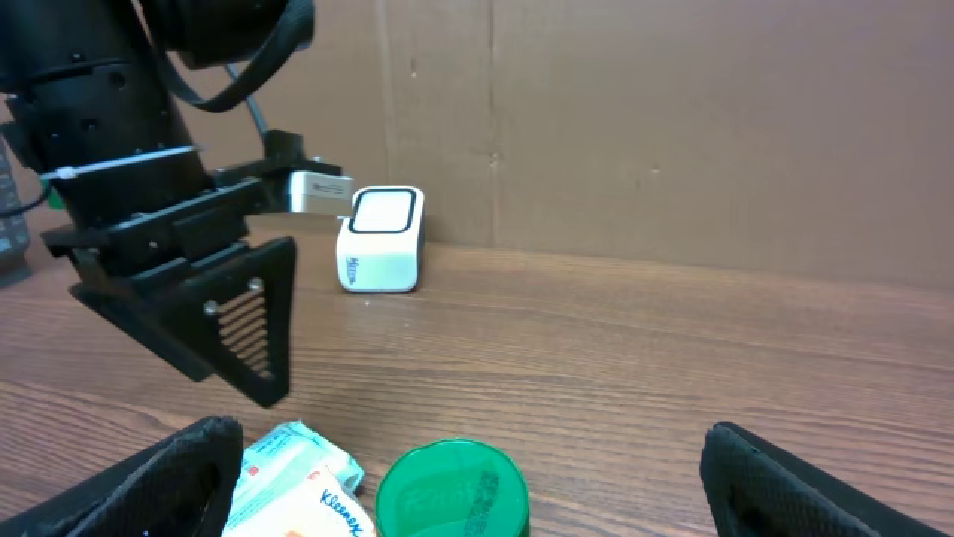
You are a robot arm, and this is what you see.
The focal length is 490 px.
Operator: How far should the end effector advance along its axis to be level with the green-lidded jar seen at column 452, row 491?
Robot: Approximately 7.7 centimetres
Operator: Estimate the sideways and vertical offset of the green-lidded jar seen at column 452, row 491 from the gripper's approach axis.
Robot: Left: 0.9 centimetres and down: 10.3 centimetres
